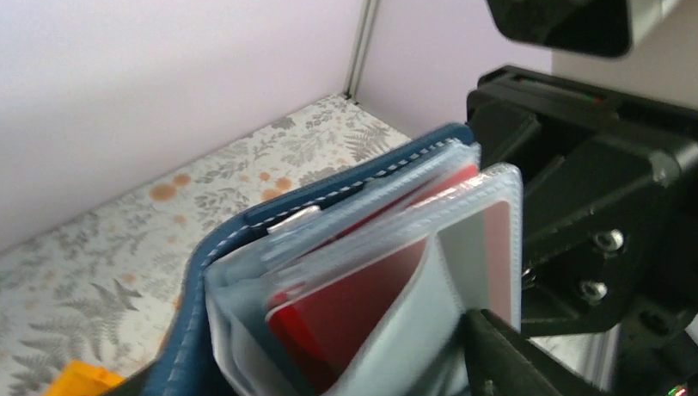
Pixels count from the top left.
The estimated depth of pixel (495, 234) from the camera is 78 mm.
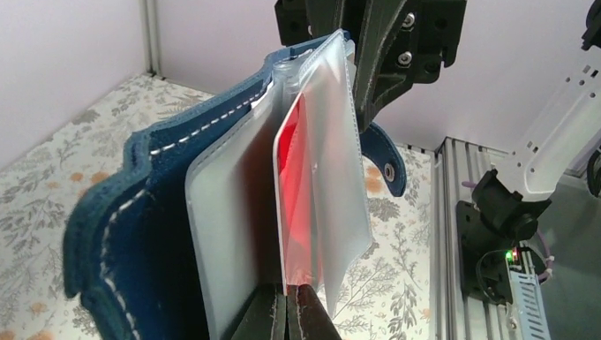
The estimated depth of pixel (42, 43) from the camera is 608 mm.
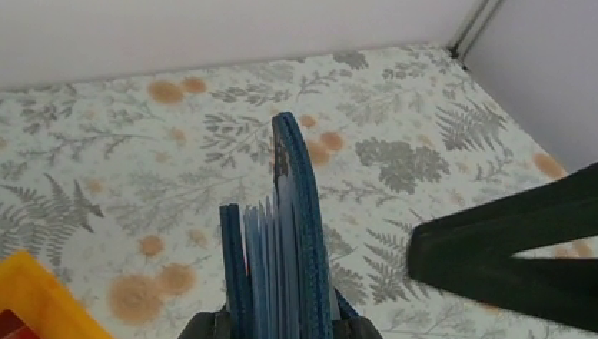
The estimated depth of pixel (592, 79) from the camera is 898 mm.
